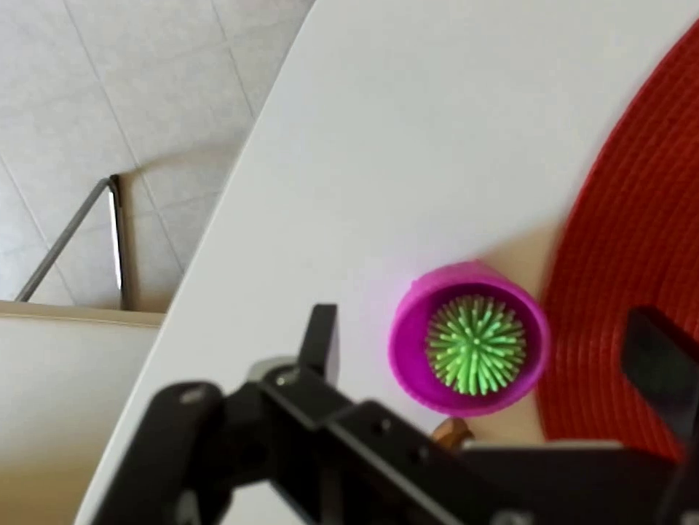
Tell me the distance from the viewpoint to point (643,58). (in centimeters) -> Roughly 18 cm.
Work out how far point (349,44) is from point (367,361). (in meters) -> Roughly 0.13 m.
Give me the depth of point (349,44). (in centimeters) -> Roughly 19 cm.
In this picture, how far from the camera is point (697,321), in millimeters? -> Roughly 212 mm.
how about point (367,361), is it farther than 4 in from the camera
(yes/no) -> Yes.
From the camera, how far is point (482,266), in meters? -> Roughly 0.20 m.
